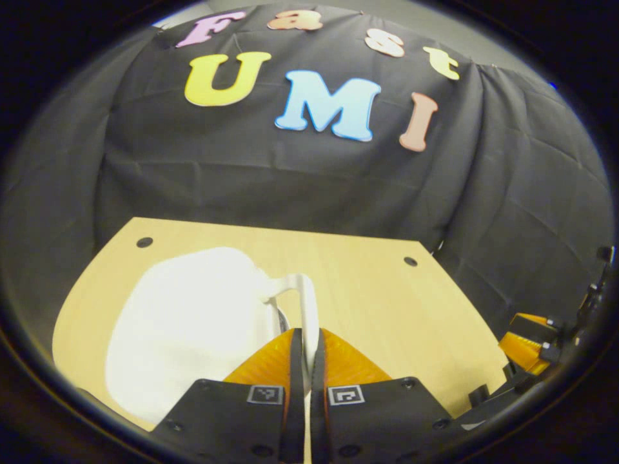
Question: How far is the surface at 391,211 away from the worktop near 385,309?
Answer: 66.7 cm

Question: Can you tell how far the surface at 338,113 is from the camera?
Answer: 74.1 cm

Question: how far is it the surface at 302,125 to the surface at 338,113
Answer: 16.6 cm

